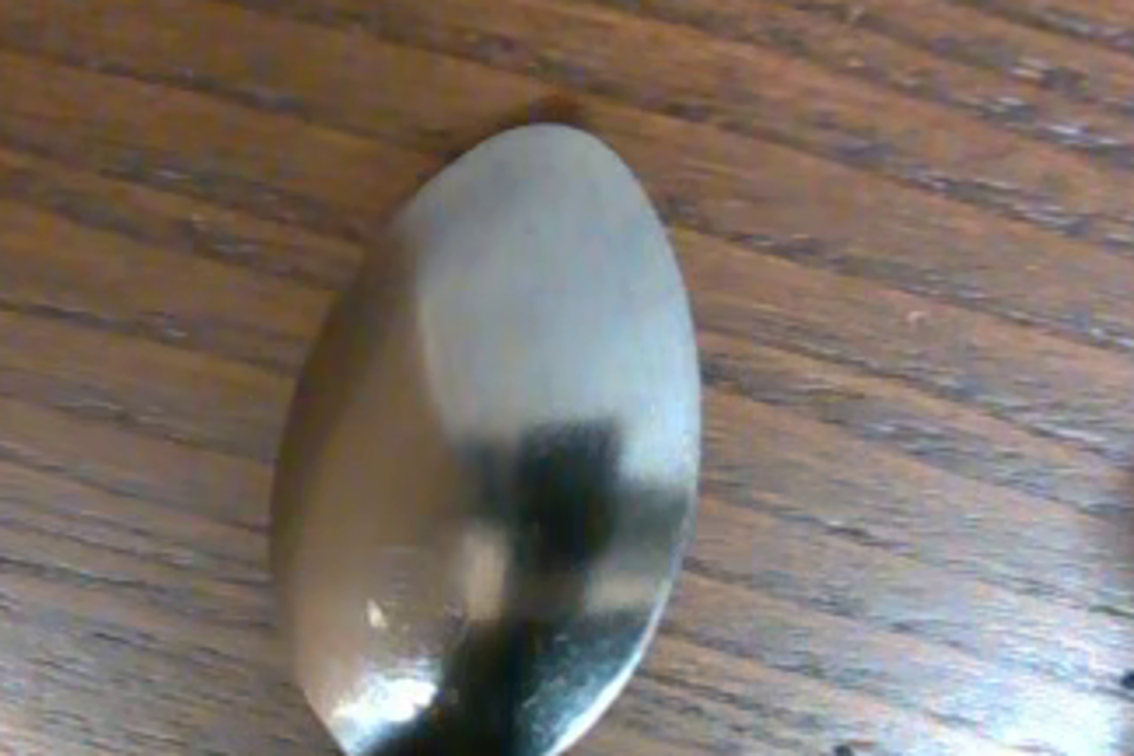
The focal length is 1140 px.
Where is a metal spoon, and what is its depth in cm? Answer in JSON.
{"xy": [481, 502], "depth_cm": 7.9}
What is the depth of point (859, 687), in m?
0.085
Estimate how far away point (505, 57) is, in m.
0.072
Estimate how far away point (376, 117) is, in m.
0.075
